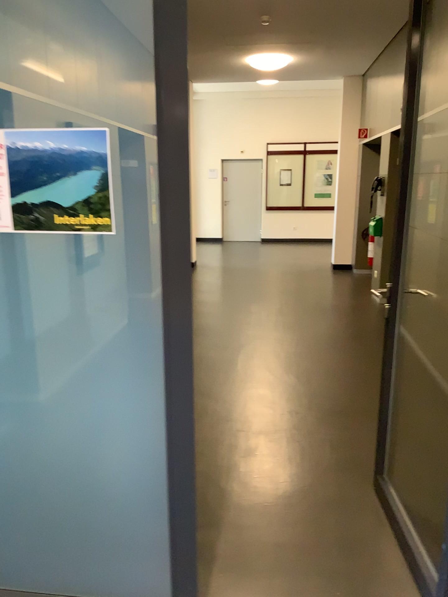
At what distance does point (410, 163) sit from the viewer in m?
2.13

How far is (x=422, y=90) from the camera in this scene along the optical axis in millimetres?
2070

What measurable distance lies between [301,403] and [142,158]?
254 cm

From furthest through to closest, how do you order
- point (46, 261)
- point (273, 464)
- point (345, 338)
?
point (345, 338)
point (273, 464)
point (46, 261)

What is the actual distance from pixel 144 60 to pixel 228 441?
2.30 meters

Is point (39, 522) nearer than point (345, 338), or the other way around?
point (39, 522)

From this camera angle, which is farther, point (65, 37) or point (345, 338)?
point (345, 338)

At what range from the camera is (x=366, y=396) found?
364 centimetres

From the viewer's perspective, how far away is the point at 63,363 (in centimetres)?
159

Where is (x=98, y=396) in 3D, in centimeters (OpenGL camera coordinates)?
(-40, -34, -160)

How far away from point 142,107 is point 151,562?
148 cm

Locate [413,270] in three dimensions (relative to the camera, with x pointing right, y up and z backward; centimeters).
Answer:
(87, 10, -229)

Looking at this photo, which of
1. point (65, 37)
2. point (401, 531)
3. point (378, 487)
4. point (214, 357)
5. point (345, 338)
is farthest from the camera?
point (345, 338)

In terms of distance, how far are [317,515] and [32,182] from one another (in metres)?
1.92

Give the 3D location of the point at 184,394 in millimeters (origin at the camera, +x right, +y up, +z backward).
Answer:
(-116, -308, -1498)

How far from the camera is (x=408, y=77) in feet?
7.00

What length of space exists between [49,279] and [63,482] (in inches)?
27.6

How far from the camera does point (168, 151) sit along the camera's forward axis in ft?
4.42

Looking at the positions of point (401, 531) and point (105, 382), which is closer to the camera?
point (105, 382)

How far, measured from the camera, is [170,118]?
1.34 m

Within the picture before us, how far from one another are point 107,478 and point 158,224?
88 centimetres

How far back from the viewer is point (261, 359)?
434cm

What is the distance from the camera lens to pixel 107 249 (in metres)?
1.48
